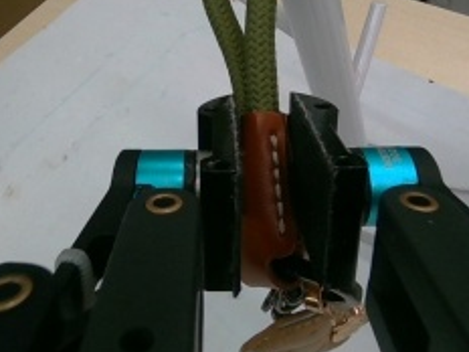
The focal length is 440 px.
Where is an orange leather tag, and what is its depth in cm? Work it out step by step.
Location: (269, 233)
Endpoints: (269, 286), (271, 112)
Size in the image = √((271 − 269)² + (286 − 112)²) = 174 px
Physical size ≈ 3.9 cm
Depth = focal length × physical size / size in the image = 440 × 3.9 / 174 = 9.9 cm
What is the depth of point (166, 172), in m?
0.09
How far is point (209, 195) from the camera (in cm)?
7.9
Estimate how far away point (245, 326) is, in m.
0.24
